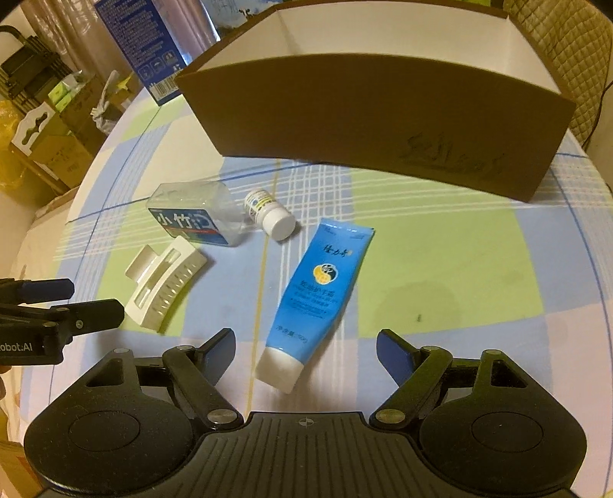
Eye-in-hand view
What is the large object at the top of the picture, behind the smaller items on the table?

It is a large open box with brown sides and a pale inside.

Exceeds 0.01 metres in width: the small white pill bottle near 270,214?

yes

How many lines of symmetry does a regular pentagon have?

Five lines

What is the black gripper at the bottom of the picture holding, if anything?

It isn't holding anything; its two fingers are apart and empty.

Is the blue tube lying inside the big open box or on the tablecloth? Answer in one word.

Tablecloth

